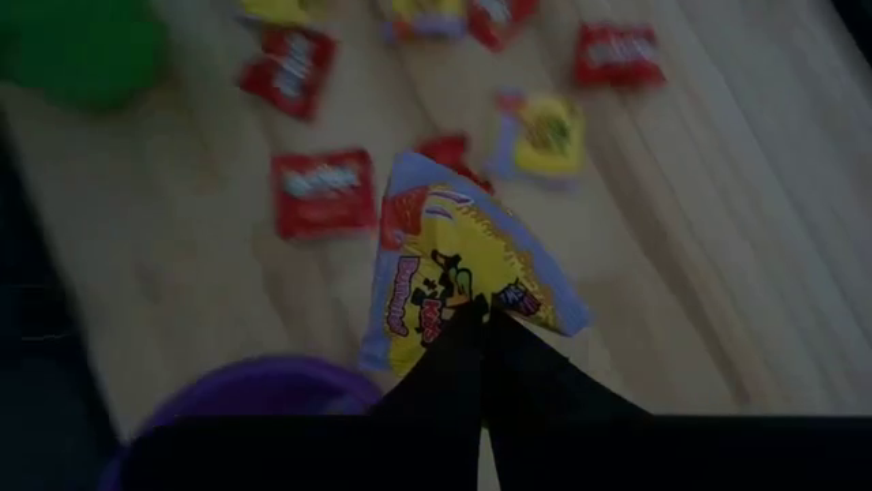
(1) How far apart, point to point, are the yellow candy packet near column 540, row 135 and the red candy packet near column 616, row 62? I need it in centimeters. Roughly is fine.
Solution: Close to 9 cm.
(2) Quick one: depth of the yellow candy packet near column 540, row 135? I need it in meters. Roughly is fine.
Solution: Estimated at 0.38 m.
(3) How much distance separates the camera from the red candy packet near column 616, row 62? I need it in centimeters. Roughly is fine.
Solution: Estimated at 38 cm.
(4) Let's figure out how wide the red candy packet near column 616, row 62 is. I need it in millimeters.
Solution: About 65 mm.
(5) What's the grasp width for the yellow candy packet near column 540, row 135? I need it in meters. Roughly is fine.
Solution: That'd be about 0.07 m.
